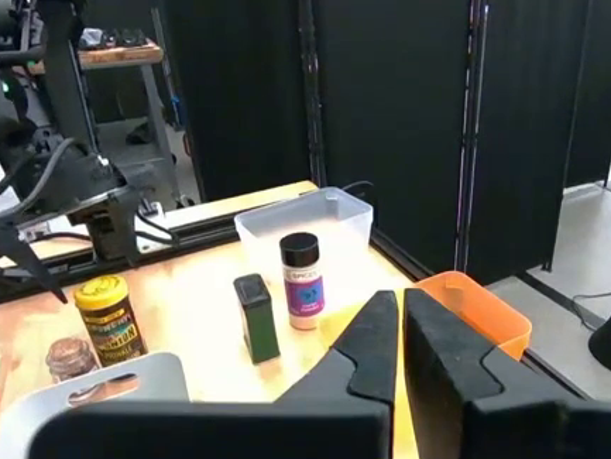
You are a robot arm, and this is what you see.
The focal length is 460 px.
How far back from the lens is the spot at 459,81 (metres)? Reply in plain English.
Answer:
The spot at 459,81 has a depth from the camera of 1.5 metres.
How far back from the lens is the spot at 345,205 (metres)? Reply in plain English.
Answer:
The spot at 345,205 has a depth from the camera of 0.8 metres.
How far back from the lens is the spot at 601,14 (metres)? Reply in plain English.
Answer:
The spot at 601,14 has a depth from the camera of 2.2 metres.
How far back from the lens is the spot at 587,219 (metres)? Reply in plain English.
Answer:
The spot at 587,219 has a depth from the camera of 2.4 metres.
How far back from the lens is the spot at 133,99 (metres)? Reply in plain English.
Answer:
The spot at 133,99 has a depth from the camera of 3.3 metres.
How far back from the lens is the spot at 57,79 (metres)? Reply in plain English.
Answer:
The spot at 57,79 has a depth from the camera of 0.6 metres.
Is the spot at 587,338 in excess of 1.2 metres from the lens? Yes or no?
Answer:
Yes
What is the true 3D distance from the spot at 601,14 to the spot at 345,205 (metres)? Reply in plain English.
Answer:
The segment joining the spot at 601,14 and the spot at 345,205 has a length of 2.3 metres.
